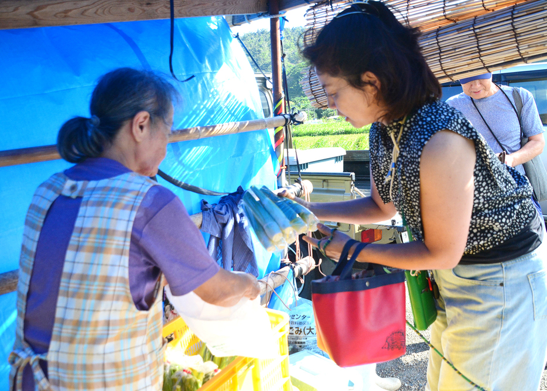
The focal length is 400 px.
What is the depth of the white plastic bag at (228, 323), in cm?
130.0
